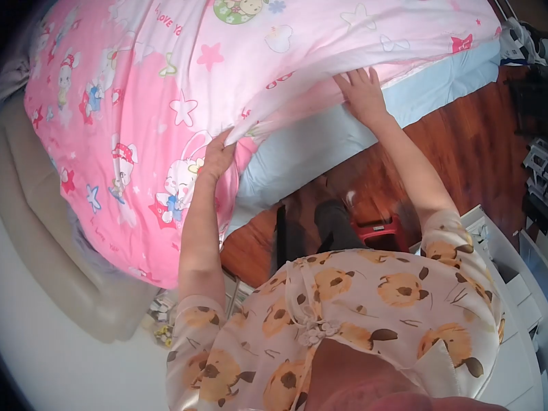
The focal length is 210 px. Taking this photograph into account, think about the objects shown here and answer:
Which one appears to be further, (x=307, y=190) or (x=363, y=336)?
(x=307, y=190)

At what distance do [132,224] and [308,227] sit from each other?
86.6 centimetres

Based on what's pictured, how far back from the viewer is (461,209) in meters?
0.992

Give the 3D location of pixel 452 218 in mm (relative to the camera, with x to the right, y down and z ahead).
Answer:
(271, 17, 236)

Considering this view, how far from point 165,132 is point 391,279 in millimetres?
613

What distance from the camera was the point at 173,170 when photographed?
0.583 metres

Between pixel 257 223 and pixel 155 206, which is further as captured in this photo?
pixel 257 223

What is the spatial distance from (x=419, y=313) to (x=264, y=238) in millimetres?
1166

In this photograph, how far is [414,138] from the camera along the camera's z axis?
0.899 metres

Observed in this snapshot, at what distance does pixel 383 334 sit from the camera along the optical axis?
0.169m

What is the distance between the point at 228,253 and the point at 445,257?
1357mm

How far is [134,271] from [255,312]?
777mm

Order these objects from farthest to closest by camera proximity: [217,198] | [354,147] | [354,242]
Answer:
[354,242]
[354,147]
[217,198]

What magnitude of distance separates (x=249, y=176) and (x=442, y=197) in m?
0.500

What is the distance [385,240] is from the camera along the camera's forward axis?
3.742 feet

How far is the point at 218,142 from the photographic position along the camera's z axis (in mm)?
452

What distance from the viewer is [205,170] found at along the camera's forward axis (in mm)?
425

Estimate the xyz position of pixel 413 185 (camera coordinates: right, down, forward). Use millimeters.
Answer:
(243, -38, 311)

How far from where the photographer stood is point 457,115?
735mm

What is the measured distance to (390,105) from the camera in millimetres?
471

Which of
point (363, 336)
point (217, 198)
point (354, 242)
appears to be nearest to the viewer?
point (363, 336)

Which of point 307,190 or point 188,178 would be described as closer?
point 188,178

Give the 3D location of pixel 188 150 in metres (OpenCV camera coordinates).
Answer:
(-0.241, -0.152, 0.541)
